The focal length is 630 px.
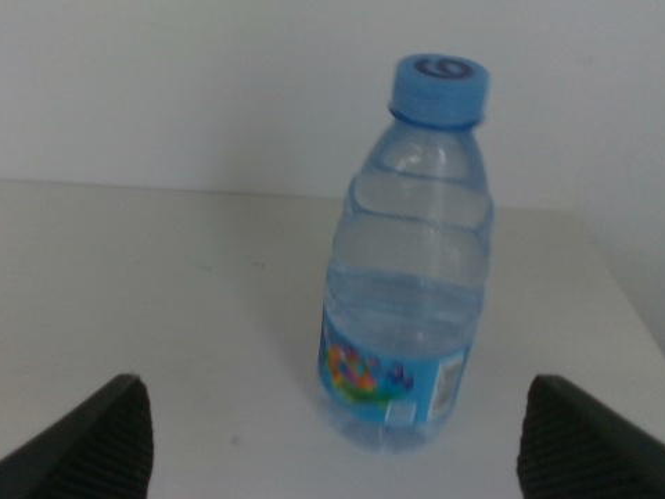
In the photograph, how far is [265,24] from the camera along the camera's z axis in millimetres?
402

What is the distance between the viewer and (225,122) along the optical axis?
439 millimetres

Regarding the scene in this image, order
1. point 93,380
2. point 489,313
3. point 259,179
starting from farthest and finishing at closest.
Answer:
point 259,179 > point 489,313 > point 93,380

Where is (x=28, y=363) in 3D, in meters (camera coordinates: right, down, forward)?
(-0.152, 0.057, 0.309)

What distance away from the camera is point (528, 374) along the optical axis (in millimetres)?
337

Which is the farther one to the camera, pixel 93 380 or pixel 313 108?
pixel 313 108

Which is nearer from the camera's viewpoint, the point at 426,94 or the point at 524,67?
the point at 426,94

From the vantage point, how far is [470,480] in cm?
27.6

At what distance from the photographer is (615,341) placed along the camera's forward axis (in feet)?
1.206

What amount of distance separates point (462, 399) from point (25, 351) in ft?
0.729

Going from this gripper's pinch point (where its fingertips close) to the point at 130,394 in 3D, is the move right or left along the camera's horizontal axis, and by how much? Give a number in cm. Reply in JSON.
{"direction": "left", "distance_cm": 3.5}

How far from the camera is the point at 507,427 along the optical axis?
30.4 centimetres

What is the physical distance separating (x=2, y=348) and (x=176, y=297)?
0.094 m

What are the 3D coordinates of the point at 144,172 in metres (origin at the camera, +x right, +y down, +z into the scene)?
(-0.139, -0.057, 0.458)

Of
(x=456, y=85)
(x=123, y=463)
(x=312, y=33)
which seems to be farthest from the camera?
(x=312, y=33)

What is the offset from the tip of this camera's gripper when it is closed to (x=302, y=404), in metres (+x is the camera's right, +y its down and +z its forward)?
(-0.016, 0.044, 0.186)

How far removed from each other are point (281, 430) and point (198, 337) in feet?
0.252

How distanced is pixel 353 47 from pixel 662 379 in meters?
0.267

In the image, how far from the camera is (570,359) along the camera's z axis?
35.0 cm

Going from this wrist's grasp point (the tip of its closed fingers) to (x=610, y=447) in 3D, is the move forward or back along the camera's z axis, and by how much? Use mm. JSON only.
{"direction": "back", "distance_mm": 29}

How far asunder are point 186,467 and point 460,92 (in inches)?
7.46

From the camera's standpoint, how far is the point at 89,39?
1.317 ft

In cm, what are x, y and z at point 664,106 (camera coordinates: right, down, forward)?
(22.8, -9.9, 44.3)

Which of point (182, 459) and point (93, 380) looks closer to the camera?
point (182, 459)

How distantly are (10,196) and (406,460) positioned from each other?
1.082ft

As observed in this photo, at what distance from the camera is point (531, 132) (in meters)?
0.451

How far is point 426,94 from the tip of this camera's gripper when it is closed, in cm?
11.9
